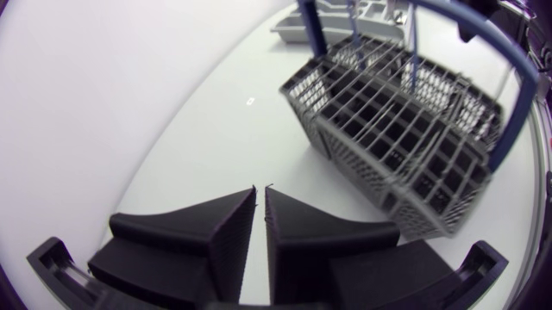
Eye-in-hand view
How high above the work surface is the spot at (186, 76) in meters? 0.051 m
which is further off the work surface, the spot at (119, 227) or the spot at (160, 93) the spot at (119, 227)
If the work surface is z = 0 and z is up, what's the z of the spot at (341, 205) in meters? 0.000 m
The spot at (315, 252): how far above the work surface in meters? 0.205 m
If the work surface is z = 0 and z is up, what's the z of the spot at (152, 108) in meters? 0.072 m
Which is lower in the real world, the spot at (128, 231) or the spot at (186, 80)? the spot at (186, 80)
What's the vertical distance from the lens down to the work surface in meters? 0.253 m
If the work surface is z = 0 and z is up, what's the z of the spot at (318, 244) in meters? 0.208 m
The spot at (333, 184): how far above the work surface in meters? 0.000 m
